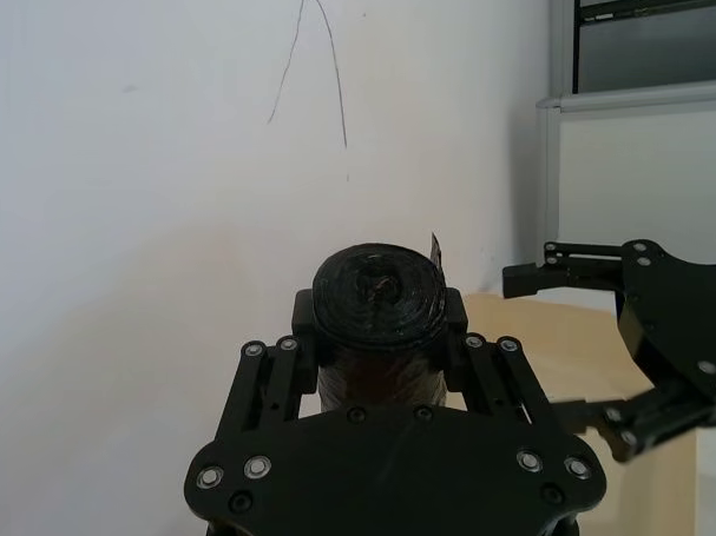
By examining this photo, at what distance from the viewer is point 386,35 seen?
1.233 feet

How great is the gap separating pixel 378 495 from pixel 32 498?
18.7 centimetres

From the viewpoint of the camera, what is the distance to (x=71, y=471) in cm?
21.3

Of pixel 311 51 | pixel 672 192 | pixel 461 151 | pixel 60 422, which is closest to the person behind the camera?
pixel 60 422

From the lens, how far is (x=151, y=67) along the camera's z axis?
0.213m

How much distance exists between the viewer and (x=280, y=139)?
0.964ft

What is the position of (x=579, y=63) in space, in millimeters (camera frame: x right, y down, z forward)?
(428, -396, 882)

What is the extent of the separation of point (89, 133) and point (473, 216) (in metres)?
0.502

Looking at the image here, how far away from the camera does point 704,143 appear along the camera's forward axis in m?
0.605

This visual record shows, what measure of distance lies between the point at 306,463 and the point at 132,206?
0.173 metres

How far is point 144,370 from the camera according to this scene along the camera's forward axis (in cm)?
24.2

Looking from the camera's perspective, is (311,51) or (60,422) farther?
(311,51)

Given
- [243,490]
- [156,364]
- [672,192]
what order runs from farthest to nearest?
[672,192] > [156,364] > [243,490]

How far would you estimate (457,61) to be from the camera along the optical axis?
503mm

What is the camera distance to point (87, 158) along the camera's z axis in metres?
0.201

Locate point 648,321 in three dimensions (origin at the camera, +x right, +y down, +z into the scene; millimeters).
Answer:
(123, 22, 193)

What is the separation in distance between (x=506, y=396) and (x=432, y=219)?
39.0 cm

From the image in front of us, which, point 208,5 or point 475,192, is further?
point 475,192

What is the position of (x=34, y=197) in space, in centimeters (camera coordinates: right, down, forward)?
(-13.1, -2.9, 18.8)

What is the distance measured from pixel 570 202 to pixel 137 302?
0.666m

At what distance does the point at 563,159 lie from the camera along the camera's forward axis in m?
0.698

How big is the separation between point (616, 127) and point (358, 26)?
0.476 metres

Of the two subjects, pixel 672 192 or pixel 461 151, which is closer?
pixel 461 151
